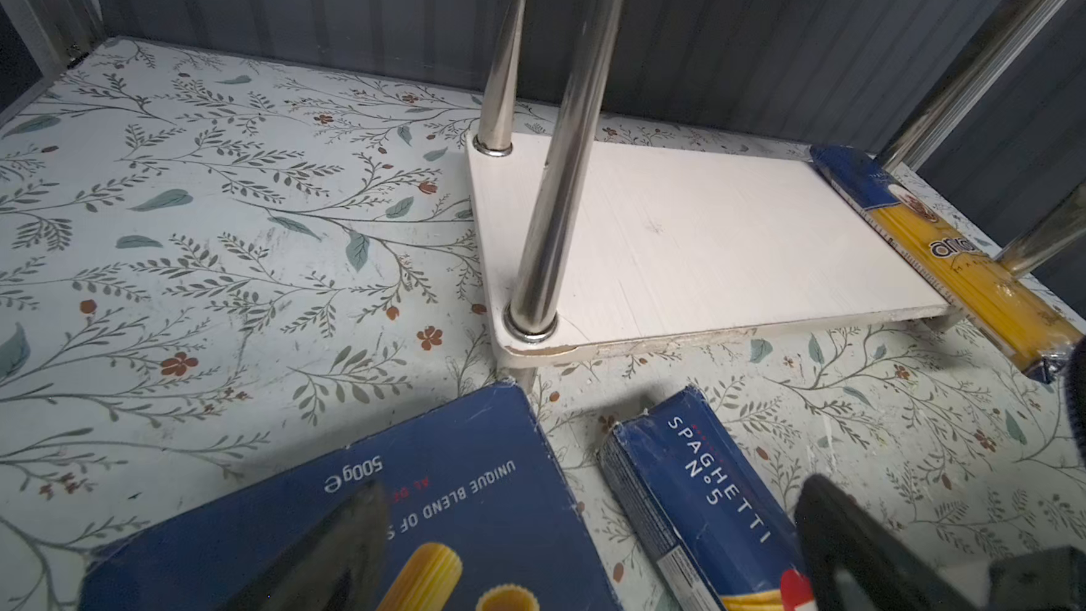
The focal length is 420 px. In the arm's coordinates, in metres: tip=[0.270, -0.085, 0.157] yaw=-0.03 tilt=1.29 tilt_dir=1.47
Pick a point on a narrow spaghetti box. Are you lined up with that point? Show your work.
Narrow spaghetti box: at (717, 533)
Going straight down, the gripper lands at: (534, 585)
Offset right in the image ≈ 0.092 m
Offset up in the image ≈ 0.029 m
Image right, in the arm's axes = (cos(yaw), sin(yaw)) = (cos(-0.03), sin(-0.03)) = (1.000, -0.030)
Image up, in the arm's axes = (-sin(yaw), cos(yaw)) = (0.030, 1.000)
Move = offset right × image right + offset up × image up = 0.092 × (1.000, -0.030) + 0.029 × (0.030, 1.000) = (0.093, 0.026) m
Target = tip + move = (0.270, -0.085) + (0.093, 0.026) = (0.363, -0.059) m
Length of the move = √(0.093² + 0.026²) = 0.097 m
Lined up (within 0.02 m)? 0.097 ≥ 0.02, so no
